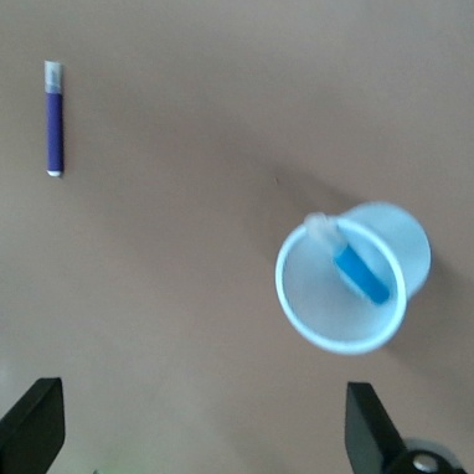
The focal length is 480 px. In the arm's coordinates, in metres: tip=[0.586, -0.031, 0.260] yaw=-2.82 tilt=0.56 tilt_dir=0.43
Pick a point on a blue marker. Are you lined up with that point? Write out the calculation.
Blue marker: at (321, 228)
Where the gripper would land: (396, 242)
Gap right in the image ≈ -0.022 m
Gap up in the image ≈ 0.028 m
Image right, in the arm's axes = (cos(yaw), sin(yaw)) = (cos(-2.82), sin(-2.82)) = (-0.949, -0.316)
Image up, in the arm's axes = (-sin(yaw), cos(yaw)) = (0.316, -0.949)
Move = gap right · image right + gap up · image up = -0.022 · (-0.949, -0.316) + 0.028 · (0.316, -0.949) = (0.030, -0.020) m
Target = tip + move = (0.586, -0.031) + (0.030, -0.020) = (0.616, -0.051) m
Distance to move = √(0.030² + (-0.020)²) = 0.036 m
Lined up (within 0.02 m)? 0.036 ≥ 0.02, so no
